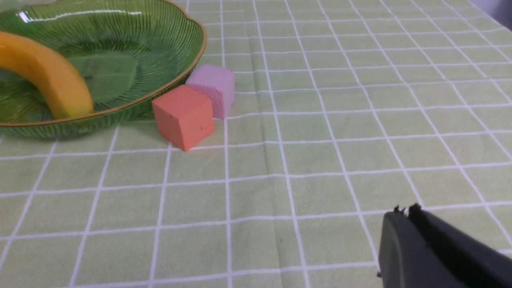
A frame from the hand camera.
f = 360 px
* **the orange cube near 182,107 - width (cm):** 5.6
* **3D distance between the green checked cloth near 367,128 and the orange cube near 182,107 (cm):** 18.0
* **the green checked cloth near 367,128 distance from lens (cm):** 36.2
